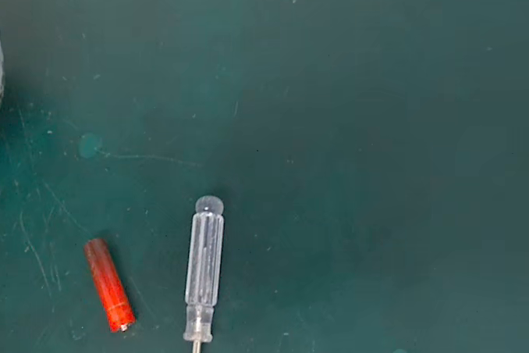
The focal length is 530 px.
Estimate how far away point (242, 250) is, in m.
0.309
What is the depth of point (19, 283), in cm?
30.9
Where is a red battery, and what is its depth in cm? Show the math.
Pixel: (99, 259)
Edges: (93, 239), (125, 330)
Size in the image = √((125 - 93)² + (330 - 239)²) = 96 px
Physical size ≈ 5.2 cm
Depth = focal length × physical size / size in the image = 530 × 5.2 / 96 = 28.7 cm
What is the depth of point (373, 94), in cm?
33.2
